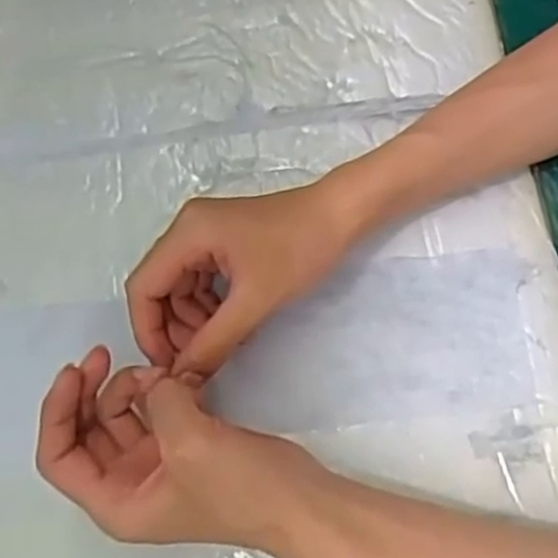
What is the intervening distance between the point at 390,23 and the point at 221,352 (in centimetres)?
23.7

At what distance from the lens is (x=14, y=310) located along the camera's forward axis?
43.4cm

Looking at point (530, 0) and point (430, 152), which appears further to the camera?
point (530, 0)

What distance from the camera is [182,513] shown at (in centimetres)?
34.1

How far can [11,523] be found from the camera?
1.348 ft

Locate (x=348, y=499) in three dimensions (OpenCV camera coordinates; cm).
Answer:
(3.0, 9.1, 34.9)

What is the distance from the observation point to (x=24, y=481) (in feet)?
1.37

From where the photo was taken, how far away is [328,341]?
1.379ft

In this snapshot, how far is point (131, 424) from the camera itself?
0.39 meters

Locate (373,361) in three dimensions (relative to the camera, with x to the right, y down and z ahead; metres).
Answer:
(0.050, 0.041, 0.416)

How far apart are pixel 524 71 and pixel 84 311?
273 millimetres

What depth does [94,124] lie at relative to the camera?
459mm

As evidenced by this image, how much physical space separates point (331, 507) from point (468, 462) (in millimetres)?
93

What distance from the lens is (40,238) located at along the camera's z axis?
444 mm

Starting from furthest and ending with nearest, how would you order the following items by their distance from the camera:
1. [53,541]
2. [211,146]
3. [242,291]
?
[211,146] > [53,541] > [242,291]

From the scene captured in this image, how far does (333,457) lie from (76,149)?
22.7cm

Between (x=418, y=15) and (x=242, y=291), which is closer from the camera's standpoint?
(x=242, y=291)

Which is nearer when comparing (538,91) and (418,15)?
(538,91)

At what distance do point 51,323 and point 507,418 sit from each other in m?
0.24

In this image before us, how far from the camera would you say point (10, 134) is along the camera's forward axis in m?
0.46

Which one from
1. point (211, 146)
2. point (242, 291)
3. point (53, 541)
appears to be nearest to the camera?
point (242, 291)

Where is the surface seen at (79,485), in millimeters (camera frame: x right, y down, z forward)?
(-83, 84, 349)

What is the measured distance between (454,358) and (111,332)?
18.3 cm
